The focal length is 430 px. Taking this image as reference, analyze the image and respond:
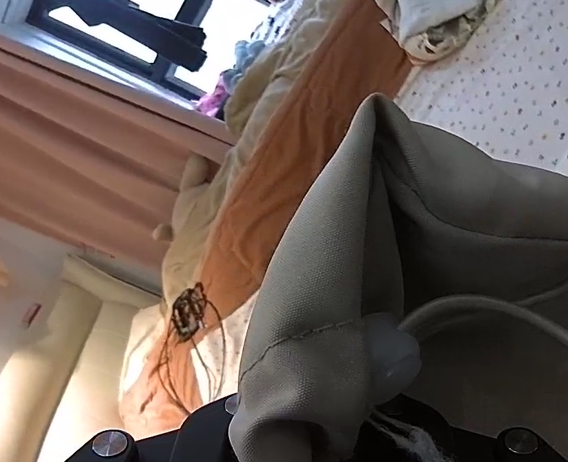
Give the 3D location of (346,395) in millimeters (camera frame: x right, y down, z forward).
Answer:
(10, 28, 69)

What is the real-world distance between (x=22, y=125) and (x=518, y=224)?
6.513ft

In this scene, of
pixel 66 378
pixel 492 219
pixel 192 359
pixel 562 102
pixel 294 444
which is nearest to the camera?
pixel 294 444

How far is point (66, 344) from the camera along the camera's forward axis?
1601 millimetres

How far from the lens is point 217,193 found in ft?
4.69

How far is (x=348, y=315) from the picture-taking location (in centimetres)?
7.7

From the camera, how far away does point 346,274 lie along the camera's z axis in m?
0.08

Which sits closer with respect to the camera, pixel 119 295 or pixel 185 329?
pixel 185 329

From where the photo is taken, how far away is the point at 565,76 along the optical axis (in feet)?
1.08

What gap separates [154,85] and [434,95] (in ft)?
7.44

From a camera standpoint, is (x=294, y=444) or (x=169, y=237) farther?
(x=169, y=237)

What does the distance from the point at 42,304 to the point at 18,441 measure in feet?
2.50

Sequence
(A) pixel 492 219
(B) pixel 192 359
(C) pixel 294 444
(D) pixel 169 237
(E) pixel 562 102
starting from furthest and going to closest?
(D) pixel 169 237
(B) pixel 192 359
(E) pixel 562 102
(A) pixel 492 219
(C) pixel 294 444

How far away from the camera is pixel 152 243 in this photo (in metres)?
1.94

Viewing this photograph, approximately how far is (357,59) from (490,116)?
0.46 m

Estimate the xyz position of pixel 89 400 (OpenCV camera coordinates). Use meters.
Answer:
(-0.748, 0.650, 1.412)

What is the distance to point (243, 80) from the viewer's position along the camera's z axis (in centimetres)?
123.0

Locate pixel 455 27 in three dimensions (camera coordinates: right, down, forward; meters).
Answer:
(0.260, -0.310, 0.556)

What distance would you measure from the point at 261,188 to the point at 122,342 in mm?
1158

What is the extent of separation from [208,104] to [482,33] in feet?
6.45

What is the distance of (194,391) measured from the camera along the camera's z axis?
1014mm

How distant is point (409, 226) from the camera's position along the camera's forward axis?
100mm

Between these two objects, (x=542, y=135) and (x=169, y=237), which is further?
(x=169, y=237)
